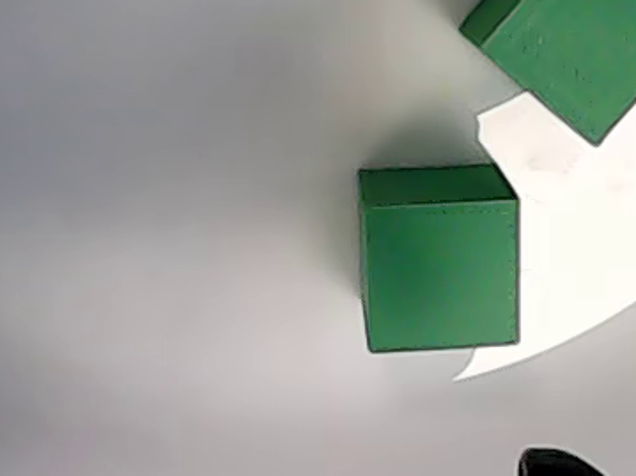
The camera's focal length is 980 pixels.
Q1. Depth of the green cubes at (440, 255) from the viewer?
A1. 13.1cm.

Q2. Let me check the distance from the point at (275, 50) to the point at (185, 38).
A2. 1.4cm.

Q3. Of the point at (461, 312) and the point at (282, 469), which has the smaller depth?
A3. The point at (461, 312).

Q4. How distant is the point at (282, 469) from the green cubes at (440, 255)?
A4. 5.2cm.

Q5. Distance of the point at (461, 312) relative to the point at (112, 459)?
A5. 6.6cm.

